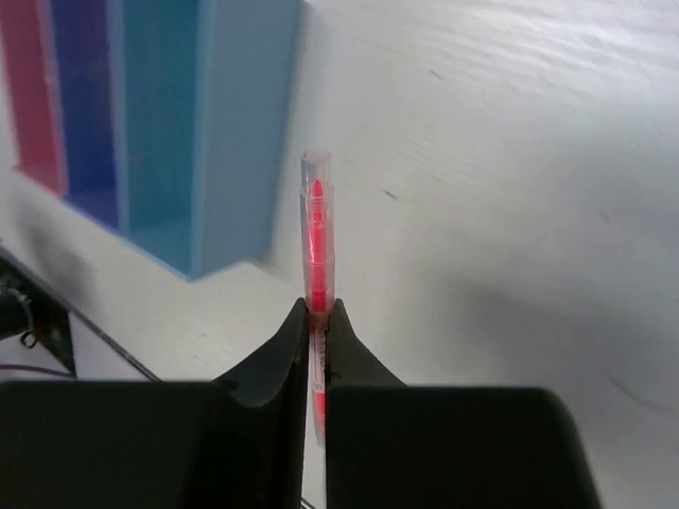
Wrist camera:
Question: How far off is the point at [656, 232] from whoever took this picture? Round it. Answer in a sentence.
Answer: The distance from the camera to the point at [656, 232] comes out to 7 inches.

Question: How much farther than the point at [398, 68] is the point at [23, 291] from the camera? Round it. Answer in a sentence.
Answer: From the viewpoint, the point at [23, 291] is farther than the point at [398, 68] by approximately 14 inches.

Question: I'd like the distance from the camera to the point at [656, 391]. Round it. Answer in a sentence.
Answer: From the viewpoint of this photo, the point at [656, 391] is 8 inches away.

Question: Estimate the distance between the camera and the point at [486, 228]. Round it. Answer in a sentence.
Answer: The distance between the lens and the point at [486, 228] is 9 inches.

